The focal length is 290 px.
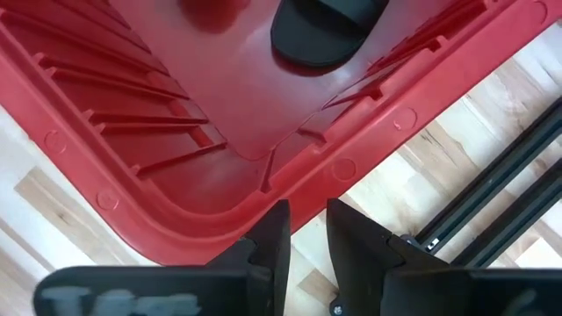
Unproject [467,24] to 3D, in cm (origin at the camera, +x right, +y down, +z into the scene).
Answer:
(7.7, -5.6, 11.7)

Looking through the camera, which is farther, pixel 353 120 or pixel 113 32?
pixel 113 32

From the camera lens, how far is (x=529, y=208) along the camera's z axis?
325 mm

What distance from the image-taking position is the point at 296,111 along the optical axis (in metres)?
0.31

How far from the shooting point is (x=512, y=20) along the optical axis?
0.11 metres

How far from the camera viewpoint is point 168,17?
30.7cm

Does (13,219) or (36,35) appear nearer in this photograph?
(36,35)

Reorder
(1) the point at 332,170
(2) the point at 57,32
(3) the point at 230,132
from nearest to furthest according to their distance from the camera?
(1) the point at 332,170, (2) the point at 57,32, (3) the point at 230,132

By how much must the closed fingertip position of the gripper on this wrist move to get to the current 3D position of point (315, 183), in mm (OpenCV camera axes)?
(3, -9, 8)

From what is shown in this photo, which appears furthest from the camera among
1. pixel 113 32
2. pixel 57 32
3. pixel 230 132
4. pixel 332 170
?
pixel 230 132

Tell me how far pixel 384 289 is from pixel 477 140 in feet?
1.12

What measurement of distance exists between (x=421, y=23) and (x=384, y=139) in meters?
0.26

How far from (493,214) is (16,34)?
44.2cm

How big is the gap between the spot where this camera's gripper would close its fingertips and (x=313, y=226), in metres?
0.23

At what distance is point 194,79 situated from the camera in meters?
0.31

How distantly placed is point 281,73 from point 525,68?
27.9 cm

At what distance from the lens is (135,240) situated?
121 millimetres

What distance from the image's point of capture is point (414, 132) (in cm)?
11.5

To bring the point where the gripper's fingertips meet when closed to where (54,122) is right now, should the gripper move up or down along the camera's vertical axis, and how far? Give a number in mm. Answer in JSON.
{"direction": "up", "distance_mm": 34}

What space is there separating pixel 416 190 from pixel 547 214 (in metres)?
0.16

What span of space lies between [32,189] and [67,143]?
0.28 metres

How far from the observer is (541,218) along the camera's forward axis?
33.5 centimetres

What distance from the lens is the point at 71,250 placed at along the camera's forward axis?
1.068 ft

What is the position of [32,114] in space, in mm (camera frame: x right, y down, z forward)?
(-104, -19, 118)

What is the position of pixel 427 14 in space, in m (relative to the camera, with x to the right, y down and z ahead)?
(0.155, -0.155, 0.302)

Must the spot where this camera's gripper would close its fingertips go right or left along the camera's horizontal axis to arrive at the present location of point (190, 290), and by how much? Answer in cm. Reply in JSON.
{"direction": "left", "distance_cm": 2.2}

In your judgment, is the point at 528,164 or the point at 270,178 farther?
the point at 528,164
